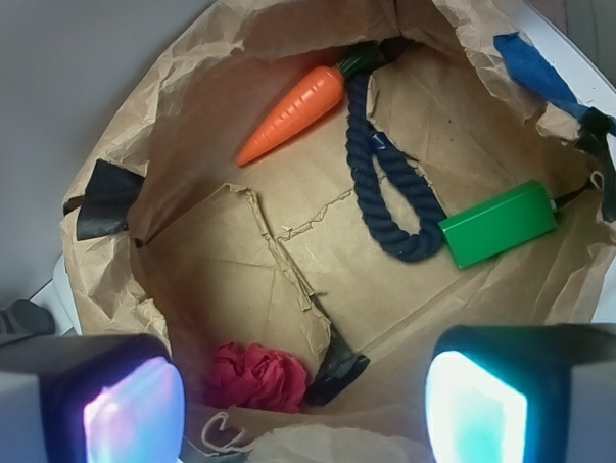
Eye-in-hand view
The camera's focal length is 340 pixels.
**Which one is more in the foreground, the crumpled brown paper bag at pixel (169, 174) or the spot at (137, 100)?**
spot at (137, 100)

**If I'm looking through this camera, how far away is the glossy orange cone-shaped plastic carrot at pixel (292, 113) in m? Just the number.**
0.243

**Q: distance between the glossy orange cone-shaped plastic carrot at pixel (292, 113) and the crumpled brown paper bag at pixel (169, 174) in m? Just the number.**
0.099

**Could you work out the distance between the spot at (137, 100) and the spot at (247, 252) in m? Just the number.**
0.122

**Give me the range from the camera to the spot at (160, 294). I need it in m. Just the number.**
0.242

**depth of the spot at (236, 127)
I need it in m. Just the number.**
0.252

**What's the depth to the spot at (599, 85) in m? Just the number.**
0.250

